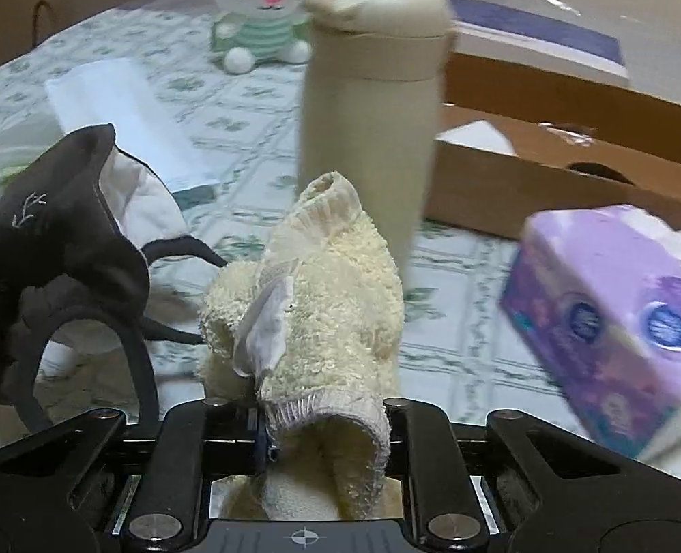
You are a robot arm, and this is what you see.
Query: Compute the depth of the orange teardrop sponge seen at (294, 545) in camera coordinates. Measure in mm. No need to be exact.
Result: not in the image
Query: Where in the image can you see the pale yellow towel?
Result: (312, 305)
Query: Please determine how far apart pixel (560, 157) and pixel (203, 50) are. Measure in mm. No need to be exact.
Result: 474 millimeters
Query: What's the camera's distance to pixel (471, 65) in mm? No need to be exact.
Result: 471 millimeters
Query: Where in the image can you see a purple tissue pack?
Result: (633, 311)
